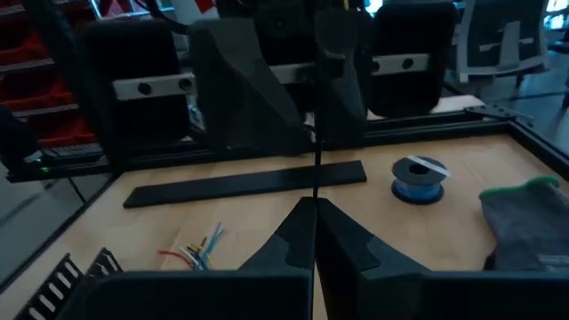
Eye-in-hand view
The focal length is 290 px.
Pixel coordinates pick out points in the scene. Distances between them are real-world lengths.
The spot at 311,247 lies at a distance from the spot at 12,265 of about 52.9cm.
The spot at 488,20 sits 176.0cm from the camera.
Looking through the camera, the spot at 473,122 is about 50.0cm away.
